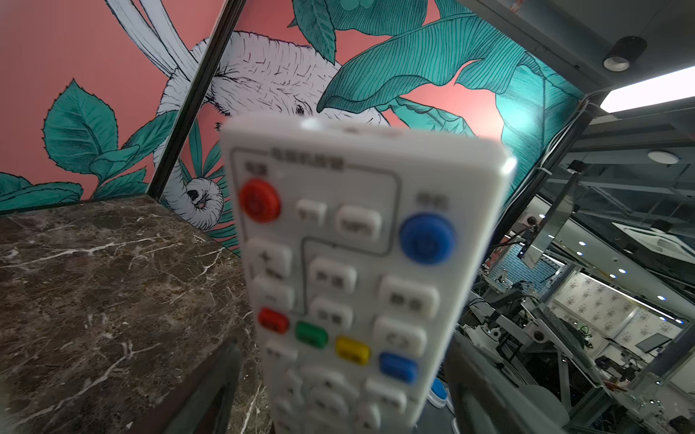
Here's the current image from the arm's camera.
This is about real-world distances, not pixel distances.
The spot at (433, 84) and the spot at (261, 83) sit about 21 in from each other.
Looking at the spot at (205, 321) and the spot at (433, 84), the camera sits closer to the spot at (205, 321).
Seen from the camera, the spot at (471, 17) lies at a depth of 26 in.
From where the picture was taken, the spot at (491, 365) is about 3 in away.
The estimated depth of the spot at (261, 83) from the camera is 30 in.
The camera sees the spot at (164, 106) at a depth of 28 in.
